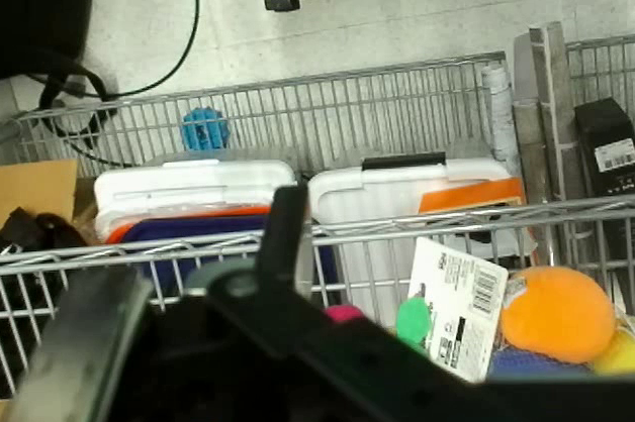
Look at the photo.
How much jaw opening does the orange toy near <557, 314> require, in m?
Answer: 0.079
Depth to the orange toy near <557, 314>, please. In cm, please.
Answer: 52.9
